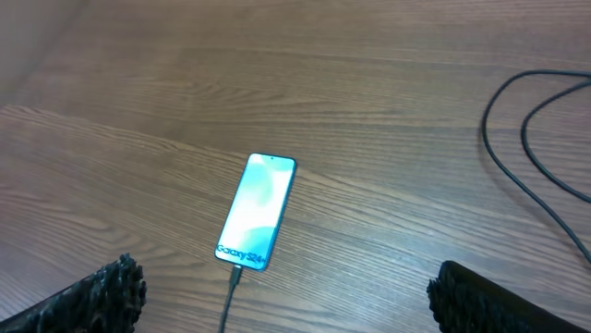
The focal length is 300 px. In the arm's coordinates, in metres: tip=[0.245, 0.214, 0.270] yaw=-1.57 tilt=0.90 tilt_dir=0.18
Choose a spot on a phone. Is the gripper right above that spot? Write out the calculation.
Phone: pixel (253, 220)
Where the gripper would land: (348, 299)
Gap right in the picture: about -0.120 m
Gap up in the picture: about 0.098 m
Picture right, in the arm's axes = (cos(yaw), sin(yaw)) = (cos(-1.57), sin(-1.57)) = (0.001, -1.000)
Picture up, in the arm's axes = (-sin(yaw), cos(yaw)) = (1.000, 0.001)
Move = gap right * picture right + gap up * picture up = -0.120 * (0.001, -1.000) + 0.098 * (1.000, 0.001) = (0.098, 0.120) m
Goal = tip + move = (0.245, 0.214) + (0.098, 0.120) = (0.343, 0.334) m
Distance to move = sqrt(0.098^2 + 0.120^2) = 0.155 m
Lined up (within 0.02 m)? 0.155 >= 0.02, so no
